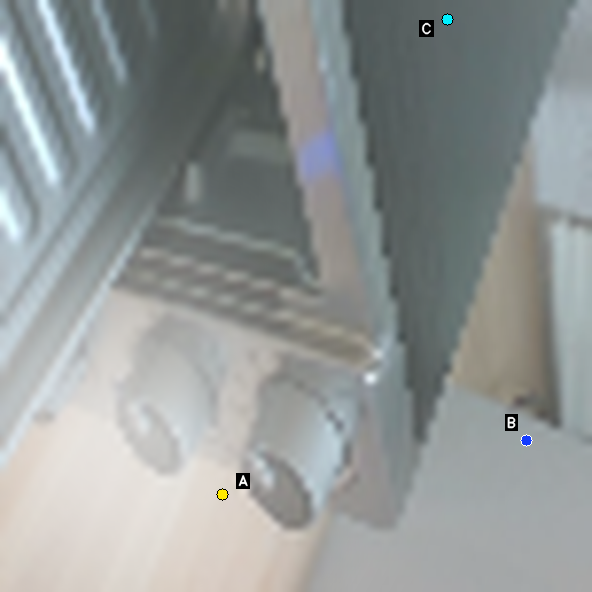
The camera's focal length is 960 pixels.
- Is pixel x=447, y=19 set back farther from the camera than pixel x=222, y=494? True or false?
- False.
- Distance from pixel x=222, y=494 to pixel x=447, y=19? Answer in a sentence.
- The segment joining pixel x=447, y=19 and pixel x=222, y=494 has a length of 365 mm.
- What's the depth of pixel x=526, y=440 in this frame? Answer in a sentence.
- Pixel x=526, y=440 is at a depth of 807 mm.
